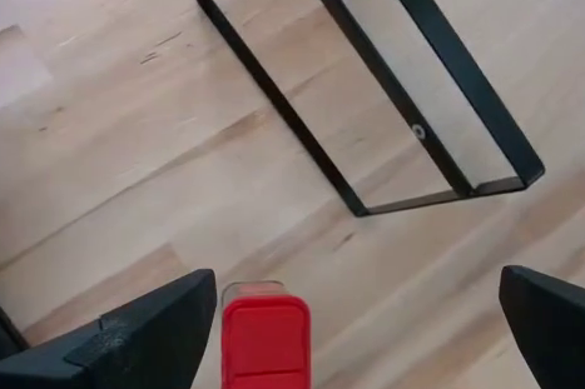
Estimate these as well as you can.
Sideways move to line up with the red container at column 266, row 359, please. Use m. Roughly is fine. Number only. Count left as positive. 0.04
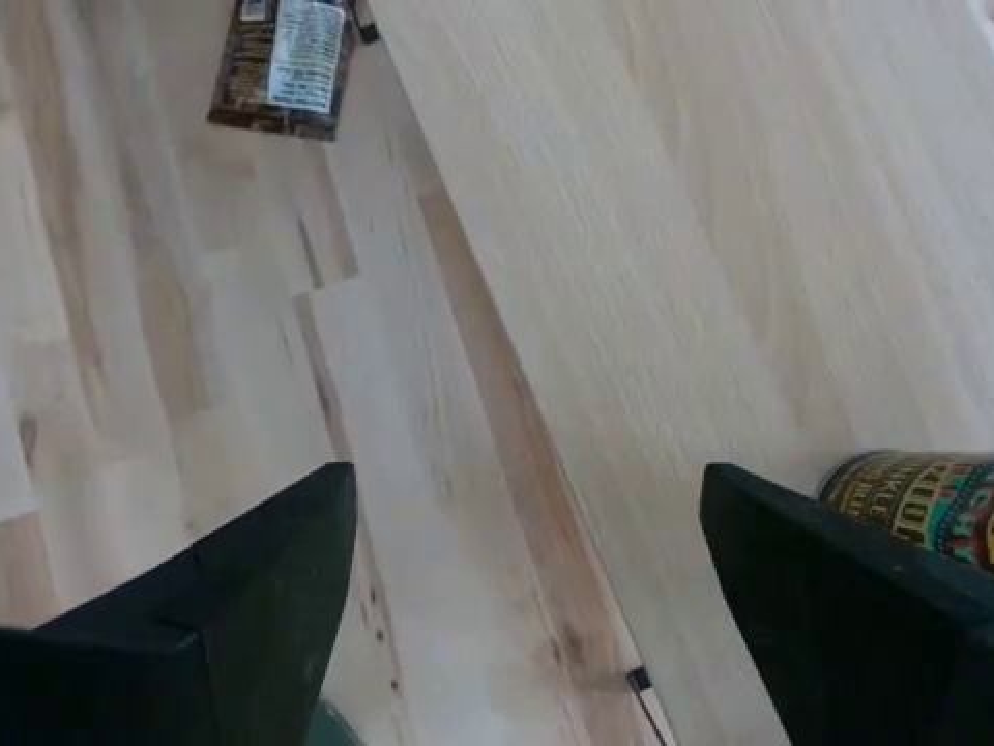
Sideways move to line up with the yellow jar at column 966, row 517, please. Use m. Roughly is fine. Number only. Use signs: + is left. -0.10
